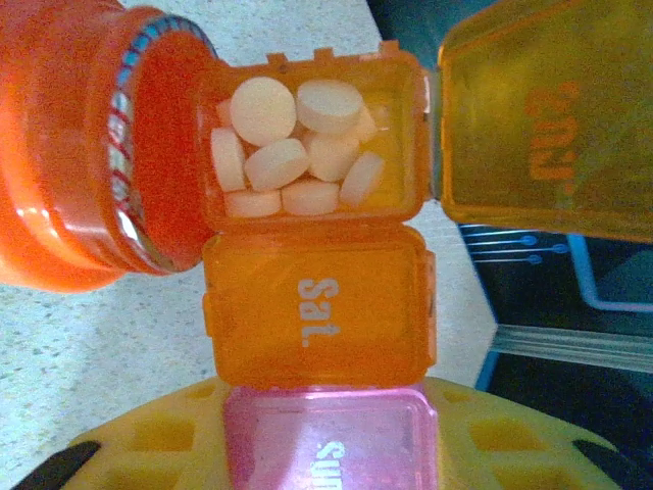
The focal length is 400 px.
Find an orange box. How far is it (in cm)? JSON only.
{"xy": [320, 305], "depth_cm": 6.9}
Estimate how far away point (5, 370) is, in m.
0.218
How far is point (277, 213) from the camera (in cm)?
7.0
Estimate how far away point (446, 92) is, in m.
0.068
